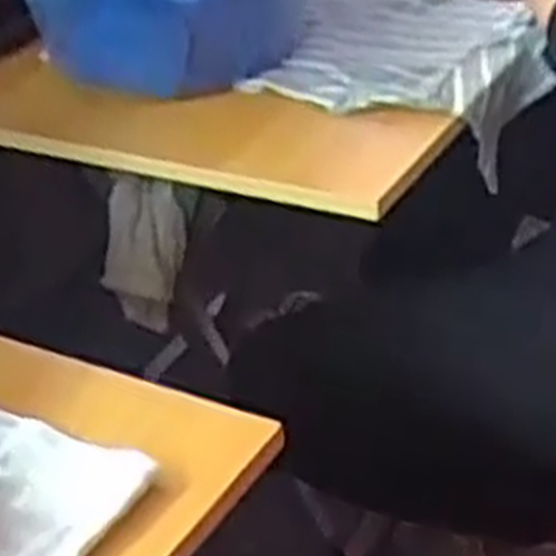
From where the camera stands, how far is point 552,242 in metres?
0.921

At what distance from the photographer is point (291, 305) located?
1045mm

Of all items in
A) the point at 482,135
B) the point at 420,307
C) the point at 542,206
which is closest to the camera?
the point at 482,135

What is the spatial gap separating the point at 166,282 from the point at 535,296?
29.7 centimetres

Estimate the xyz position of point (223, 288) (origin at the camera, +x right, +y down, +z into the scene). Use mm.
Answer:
(-47, 10, 1054)

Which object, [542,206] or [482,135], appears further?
[542,206]

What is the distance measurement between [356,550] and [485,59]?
474 mm

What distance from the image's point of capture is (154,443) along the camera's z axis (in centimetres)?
62.5

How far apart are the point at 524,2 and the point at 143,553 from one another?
465mm

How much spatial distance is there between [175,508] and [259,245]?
447 millimetres

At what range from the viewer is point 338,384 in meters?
1.101

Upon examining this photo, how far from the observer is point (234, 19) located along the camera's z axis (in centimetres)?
82.6

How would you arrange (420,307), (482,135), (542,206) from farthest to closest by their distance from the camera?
(420,307) → (542,206) → (482,135)

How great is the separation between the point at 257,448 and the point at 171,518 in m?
0.056

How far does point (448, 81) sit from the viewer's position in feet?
2.702

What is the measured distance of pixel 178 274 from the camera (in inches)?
40.37

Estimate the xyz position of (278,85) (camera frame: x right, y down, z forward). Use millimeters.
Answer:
(0, -128, 839)

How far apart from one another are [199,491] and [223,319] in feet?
1.632

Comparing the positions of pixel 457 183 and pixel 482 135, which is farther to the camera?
pixel 457 183

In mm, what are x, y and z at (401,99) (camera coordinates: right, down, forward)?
(79, -114, 803)

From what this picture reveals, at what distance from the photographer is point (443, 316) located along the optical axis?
3.295 feet

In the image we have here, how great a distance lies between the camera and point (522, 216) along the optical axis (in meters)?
0.915
